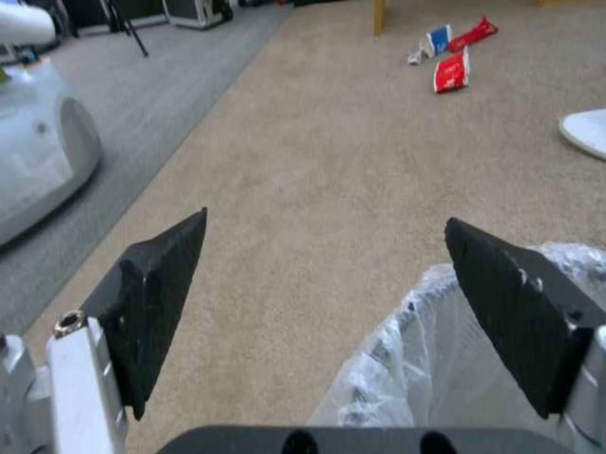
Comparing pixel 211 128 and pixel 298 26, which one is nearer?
pixel 211 128

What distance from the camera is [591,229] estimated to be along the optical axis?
521 millimetres

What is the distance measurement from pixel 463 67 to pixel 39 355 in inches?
44.62

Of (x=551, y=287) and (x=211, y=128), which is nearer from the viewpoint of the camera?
(x=551, y=287)

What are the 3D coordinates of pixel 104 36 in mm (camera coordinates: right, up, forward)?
(-1590, 1158, 2410)

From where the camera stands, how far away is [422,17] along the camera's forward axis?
1413mm

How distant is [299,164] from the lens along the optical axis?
2.608 ft

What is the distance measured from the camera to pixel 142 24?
7.612 feet

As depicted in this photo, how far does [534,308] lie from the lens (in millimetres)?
75

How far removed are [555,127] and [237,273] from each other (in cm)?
76.7

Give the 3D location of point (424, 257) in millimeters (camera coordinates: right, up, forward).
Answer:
(211, -36, 542)

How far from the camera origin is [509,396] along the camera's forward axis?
0.213 meters

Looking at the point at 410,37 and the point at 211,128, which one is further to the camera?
the point at 410,37

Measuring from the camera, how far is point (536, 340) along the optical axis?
0.247ft

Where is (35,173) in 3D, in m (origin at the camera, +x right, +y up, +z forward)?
(-0.677, 0.107, 0.762)

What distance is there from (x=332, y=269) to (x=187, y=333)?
26.4cm

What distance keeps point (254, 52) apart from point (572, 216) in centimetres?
134.4

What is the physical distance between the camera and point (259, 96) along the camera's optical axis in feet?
3.680

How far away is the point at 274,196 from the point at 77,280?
0.447 meters

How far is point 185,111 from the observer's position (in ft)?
3.783

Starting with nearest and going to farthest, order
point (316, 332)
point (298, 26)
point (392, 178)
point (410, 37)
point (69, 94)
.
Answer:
1. point (316, 332)
2. point (392, 178)
3. point (69, 94)
4. point (410, 37)
5. point (298, 26)

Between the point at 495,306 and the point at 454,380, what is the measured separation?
5.53 inches

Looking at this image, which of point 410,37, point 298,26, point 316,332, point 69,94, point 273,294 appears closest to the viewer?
point 316,332
